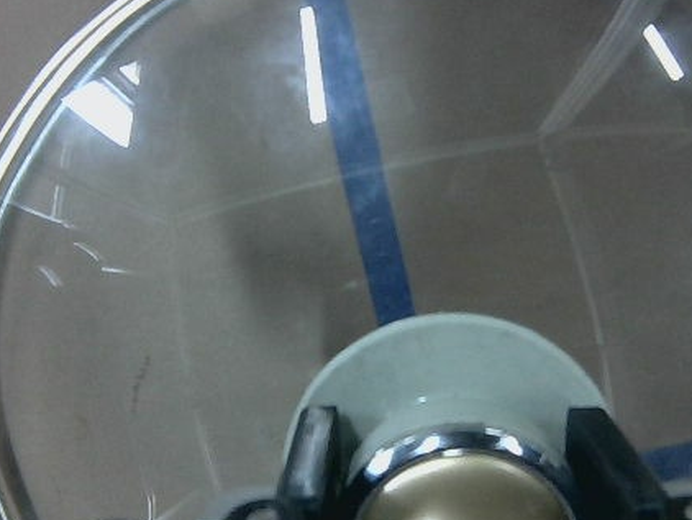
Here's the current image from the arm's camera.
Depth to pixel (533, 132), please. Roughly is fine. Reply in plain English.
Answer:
The z-distance from the camera to pixel (533, 132) is 190 mm.
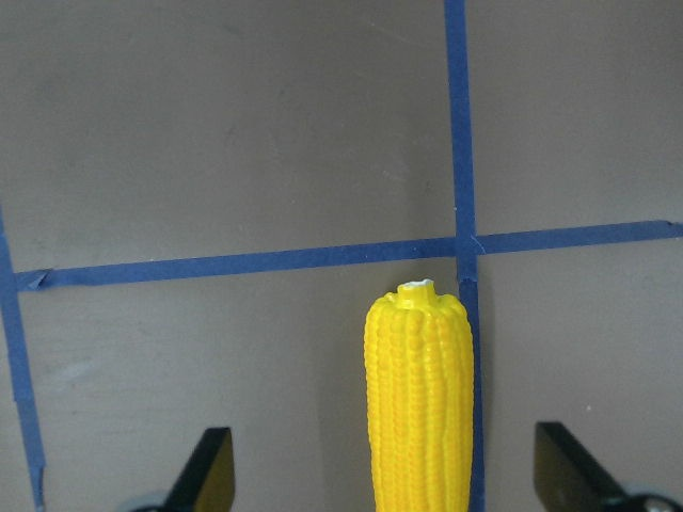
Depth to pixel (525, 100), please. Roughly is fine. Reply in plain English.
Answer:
The z-distance from the camera to pixel (525, 100) is 244 mm.
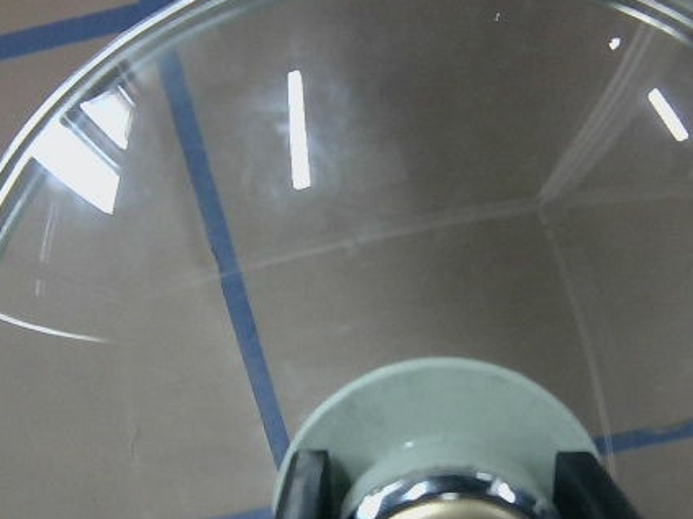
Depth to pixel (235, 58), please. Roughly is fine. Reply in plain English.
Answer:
The z-distance from the camera to pixel (235, 58) is 313 mm.
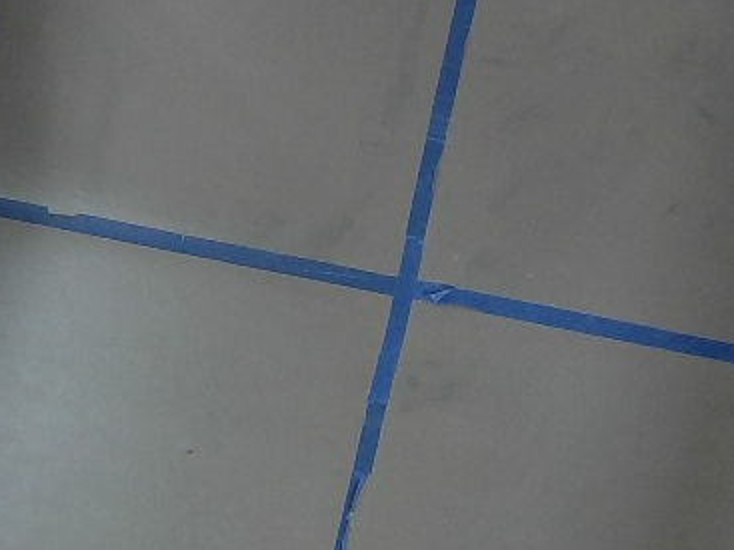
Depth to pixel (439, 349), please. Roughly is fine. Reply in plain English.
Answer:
The z-distance from the camera to pixel (439, 349) is 492 mm.
